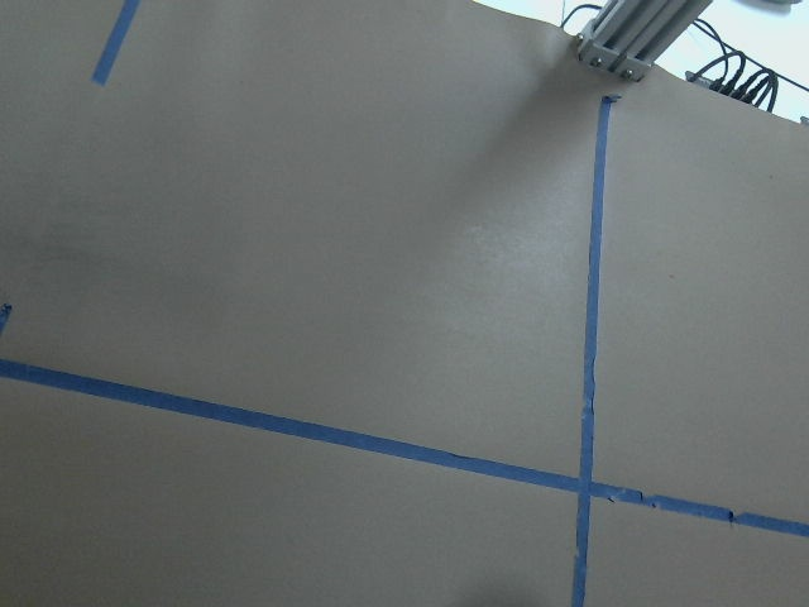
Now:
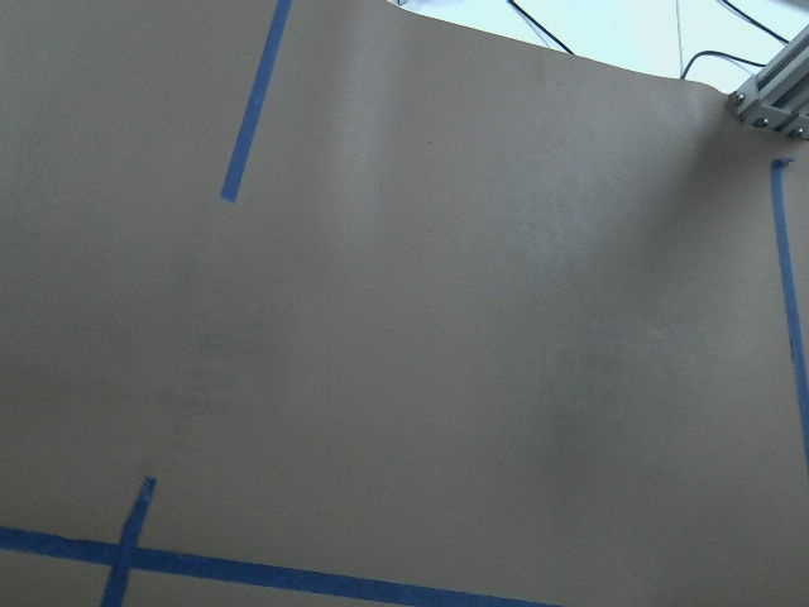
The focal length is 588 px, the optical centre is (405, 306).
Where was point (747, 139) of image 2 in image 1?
[585, 76]
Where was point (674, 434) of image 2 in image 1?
[474, 310]
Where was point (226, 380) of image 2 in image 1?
[82, 232]
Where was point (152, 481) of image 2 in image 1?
[8, 307]
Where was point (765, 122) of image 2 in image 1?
[599, 61]
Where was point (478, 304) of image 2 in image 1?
[317, 191]
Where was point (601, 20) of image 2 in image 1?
out of view
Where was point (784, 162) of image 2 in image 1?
[612, 98]
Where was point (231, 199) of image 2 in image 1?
[102, 82]
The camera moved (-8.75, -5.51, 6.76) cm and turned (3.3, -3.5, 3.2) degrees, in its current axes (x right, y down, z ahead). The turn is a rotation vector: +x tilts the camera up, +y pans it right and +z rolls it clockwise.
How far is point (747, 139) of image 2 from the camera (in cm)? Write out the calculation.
Match in image 1: (585, 76)
Lens distortion: small
With the camera's turn undone = (585, 76) rotated by (-3.3, 3.5, -3.2) degrees = (608, 99)
Parallax in x = 608 - 747 = -139 px
Pixels from centre = 608 - 405 = 203 px
Depth = (focal length × move right - pixels from centre × move ahead) / parallax = (588 × (-8.75) - 203 × 6.76) / (-139) = (-5145 - 1372.28) / (-139) = -6517.28 / (-139) = 46.9 cm
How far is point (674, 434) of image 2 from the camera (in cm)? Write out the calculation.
Match in image 1: (474, 310)
Lens distortion: small
With the camera's turn undone = (474, 310) rotated by (-3.3, 3.5, -3.2) degrees = (512, 339)
Parallax in x = 512 - 674 = -162 px
Pixels from centre = 512 - 405 = 107 px
Depth = (focal length × move right - pixels from centre × move ahead) / parallax = (588 × (-8.75) - 107 × 6.76) / (-162) = (-5145 - 723.32) / (-162) = -5868.32 / (-162) = 36.2 cm
